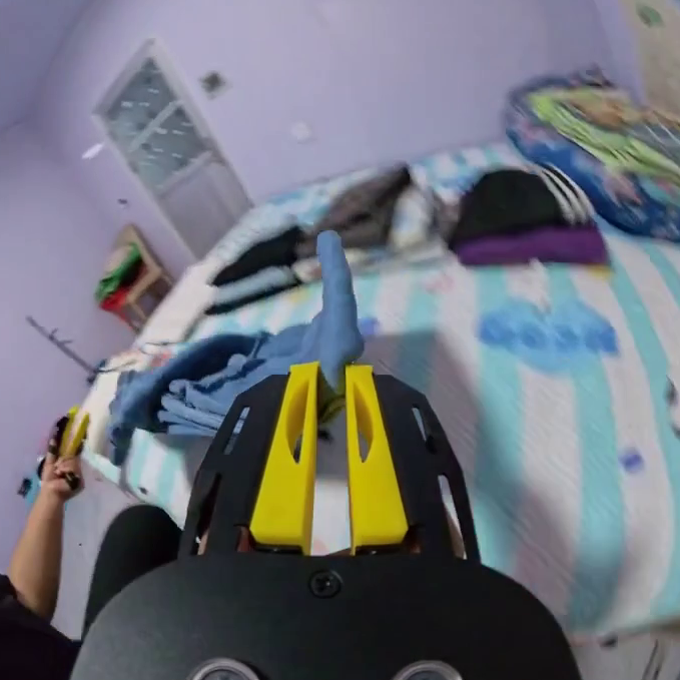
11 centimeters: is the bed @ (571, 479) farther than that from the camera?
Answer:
Yes
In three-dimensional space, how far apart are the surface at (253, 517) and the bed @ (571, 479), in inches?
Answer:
Approx. 13.8 inches
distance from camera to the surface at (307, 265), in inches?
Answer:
Approx. 26.6 inches
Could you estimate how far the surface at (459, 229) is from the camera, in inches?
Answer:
Approx. 20.9 inches
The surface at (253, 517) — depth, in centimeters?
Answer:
Approx. 5.8 centimeters
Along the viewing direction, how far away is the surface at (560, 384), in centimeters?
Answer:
Approx. 31.1 centimeters
